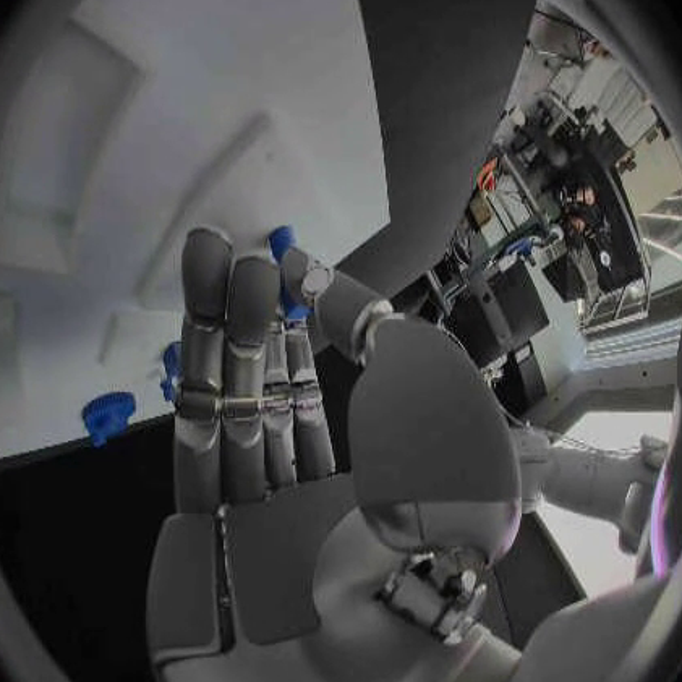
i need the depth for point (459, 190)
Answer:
Roughly 24.5 cm.
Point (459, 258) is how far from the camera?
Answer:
Roughly 153.8 cm.
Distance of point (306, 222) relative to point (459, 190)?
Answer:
Roughly 22.8 cm.
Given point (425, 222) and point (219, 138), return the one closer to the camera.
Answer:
Point (219, 138).
